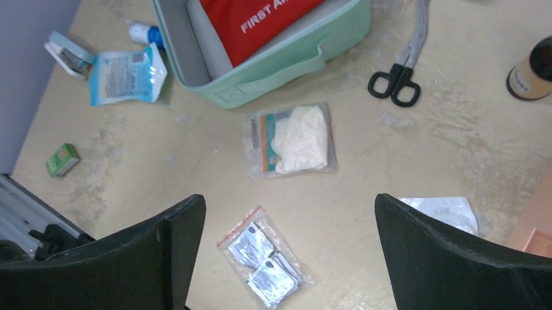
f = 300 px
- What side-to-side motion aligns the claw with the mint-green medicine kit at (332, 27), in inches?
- Right by 1.8 in.
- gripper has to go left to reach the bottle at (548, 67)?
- Nope.
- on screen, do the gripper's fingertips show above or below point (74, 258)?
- Above.
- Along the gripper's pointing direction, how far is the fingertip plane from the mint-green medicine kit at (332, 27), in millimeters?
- 247 mm.
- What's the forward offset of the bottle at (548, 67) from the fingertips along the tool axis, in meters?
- 0.154 m.
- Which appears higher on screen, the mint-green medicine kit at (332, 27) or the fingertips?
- The mint-green medicine kit at (332, 27).
